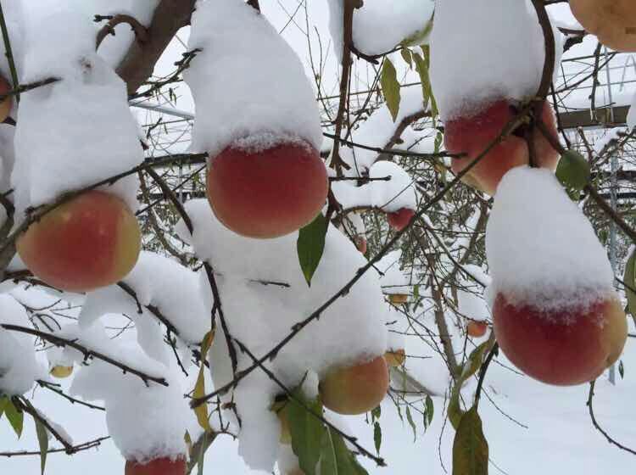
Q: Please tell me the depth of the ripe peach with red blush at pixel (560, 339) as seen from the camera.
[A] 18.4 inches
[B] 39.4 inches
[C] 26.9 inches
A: A
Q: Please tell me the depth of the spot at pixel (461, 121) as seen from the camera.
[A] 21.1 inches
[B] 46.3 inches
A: A
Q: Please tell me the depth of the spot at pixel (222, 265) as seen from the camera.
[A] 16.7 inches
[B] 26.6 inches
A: B
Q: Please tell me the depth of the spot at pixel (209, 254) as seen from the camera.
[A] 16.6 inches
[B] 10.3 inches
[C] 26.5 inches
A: C
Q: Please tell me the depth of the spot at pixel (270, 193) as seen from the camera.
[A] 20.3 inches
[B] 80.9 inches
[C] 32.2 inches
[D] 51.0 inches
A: A
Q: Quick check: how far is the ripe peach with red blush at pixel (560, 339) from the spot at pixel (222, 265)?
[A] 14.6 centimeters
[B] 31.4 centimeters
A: B
